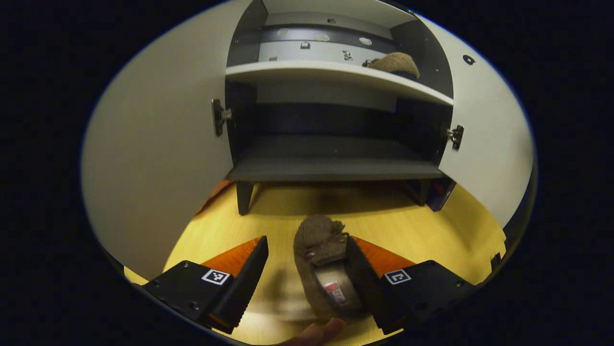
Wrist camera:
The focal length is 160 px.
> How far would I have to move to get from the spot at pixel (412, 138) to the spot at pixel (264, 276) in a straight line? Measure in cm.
It comes to 49.3cm.
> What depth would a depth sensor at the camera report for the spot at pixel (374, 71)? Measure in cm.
Depth: 16.3cm.
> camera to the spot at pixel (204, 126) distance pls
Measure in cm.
Roughly 14.3cm from the viewpoint.
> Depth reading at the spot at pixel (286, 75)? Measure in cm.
21.8cm.
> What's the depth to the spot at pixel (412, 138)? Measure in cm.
35.1cm from the camera.
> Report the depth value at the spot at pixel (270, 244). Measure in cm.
The spot at pixel (270, 244) sits about 22.1cm away.
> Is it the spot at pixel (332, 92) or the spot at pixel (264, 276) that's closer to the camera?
Closer: the spot at pixel (264, 276)
